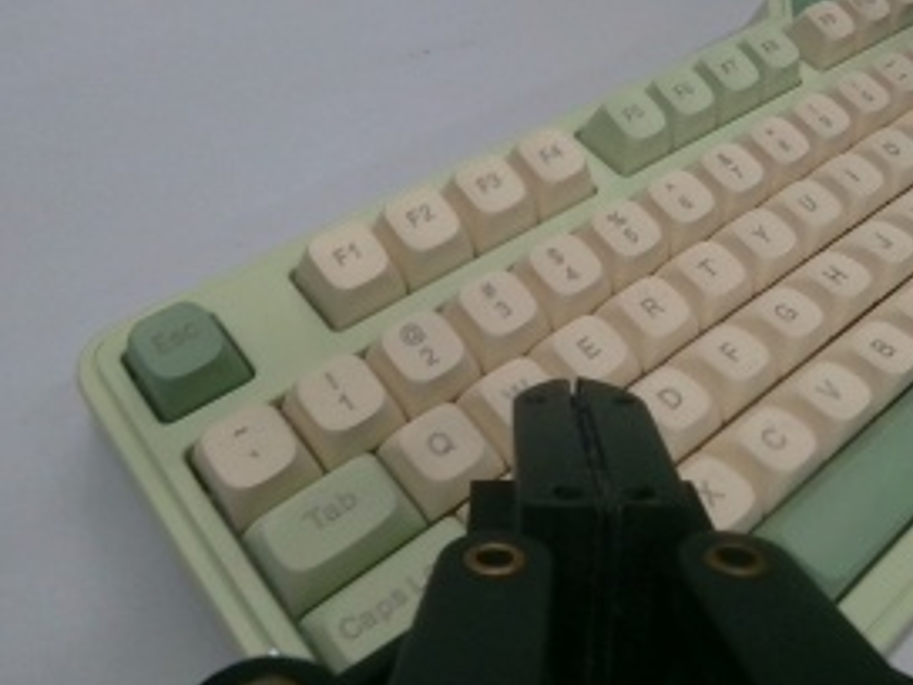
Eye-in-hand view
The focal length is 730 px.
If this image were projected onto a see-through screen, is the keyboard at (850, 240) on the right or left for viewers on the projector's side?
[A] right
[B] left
[A]
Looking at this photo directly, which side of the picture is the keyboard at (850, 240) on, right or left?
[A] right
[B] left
[A]
